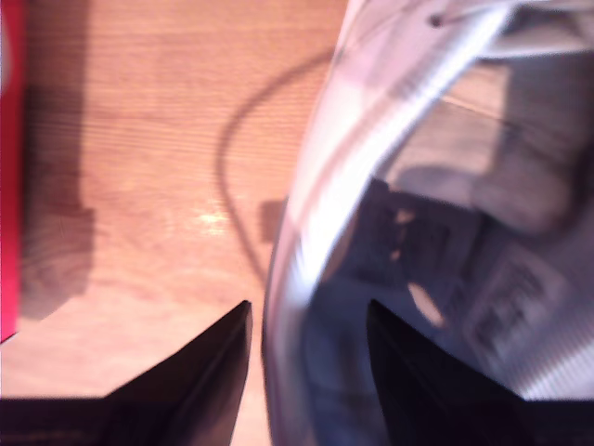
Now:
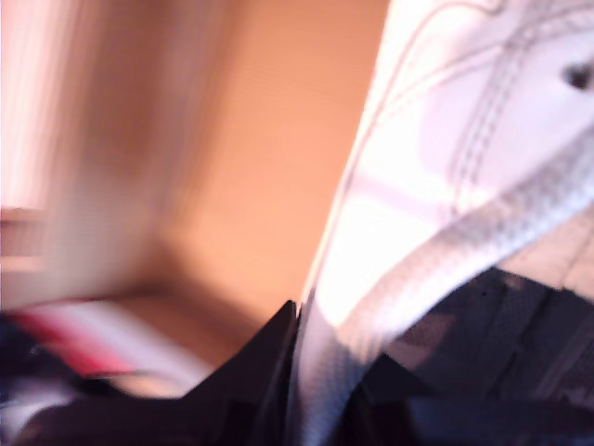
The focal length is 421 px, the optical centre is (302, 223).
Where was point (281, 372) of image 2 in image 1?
on the gripper
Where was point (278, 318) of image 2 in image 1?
on the gripper
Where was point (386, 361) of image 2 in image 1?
on the gripper
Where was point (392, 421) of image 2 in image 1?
on the gripper
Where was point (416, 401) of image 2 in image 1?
on the gripper
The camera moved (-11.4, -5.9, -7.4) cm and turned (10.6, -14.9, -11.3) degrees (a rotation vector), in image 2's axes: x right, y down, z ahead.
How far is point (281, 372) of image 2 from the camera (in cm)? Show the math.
Same point in image 1: it moves with the camera, so can't triangulate
Depth ≈ 9.3 cm
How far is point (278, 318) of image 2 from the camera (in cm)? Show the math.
Same point in image 1: it moves with the camera, so can't triangulate
Depth ≈ 11.6 cm
